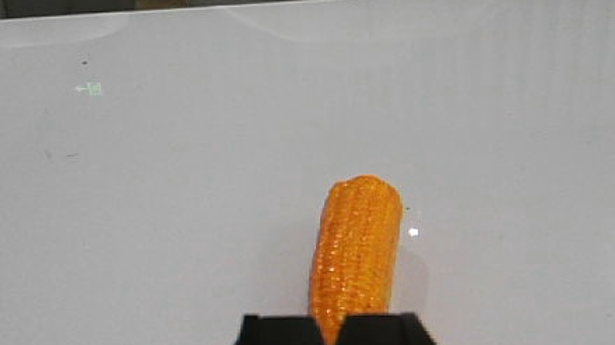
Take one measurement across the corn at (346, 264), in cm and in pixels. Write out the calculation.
True size ≈ 4.0 cm
Edge pixels: (314, 259), (391, 271)
Apparent size = sqrt((391 - 314)^2 + (271 - 259)^2) = 78 px
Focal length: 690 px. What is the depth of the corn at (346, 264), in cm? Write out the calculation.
Distance from the camera = focal length * true size / apparent size = 690 * 4.0 / 78 = 35.4 cm
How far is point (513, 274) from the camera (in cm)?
38.4
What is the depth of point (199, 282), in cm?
40.1
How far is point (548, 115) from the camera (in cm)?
54.8
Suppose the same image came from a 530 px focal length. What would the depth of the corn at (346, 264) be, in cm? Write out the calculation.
Distance from the camera = focal length * true size / apparent size = 530 * 4.0 / 78 = 27.2 cm
